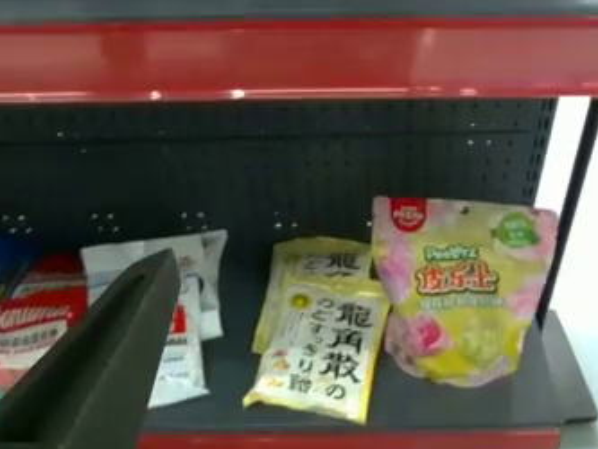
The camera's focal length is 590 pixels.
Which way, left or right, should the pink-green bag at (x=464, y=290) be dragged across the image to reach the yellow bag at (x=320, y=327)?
Left
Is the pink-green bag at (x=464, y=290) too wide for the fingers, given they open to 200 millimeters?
No
